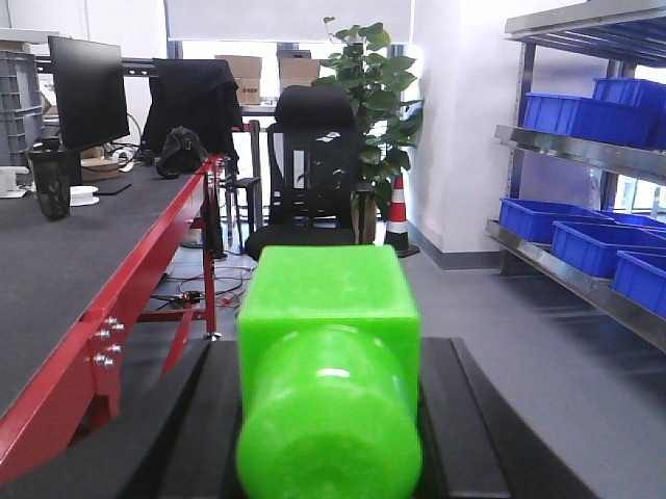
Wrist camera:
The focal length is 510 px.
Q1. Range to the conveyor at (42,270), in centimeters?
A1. 101.0 cm

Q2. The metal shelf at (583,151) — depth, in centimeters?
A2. 215.0 cm

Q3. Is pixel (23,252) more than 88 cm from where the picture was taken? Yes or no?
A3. yes

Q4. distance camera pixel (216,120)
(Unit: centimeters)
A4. 233.0 cm

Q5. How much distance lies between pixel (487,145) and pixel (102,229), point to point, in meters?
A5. 2.147 m

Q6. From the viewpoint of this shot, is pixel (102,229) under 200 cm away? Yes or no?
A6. yes

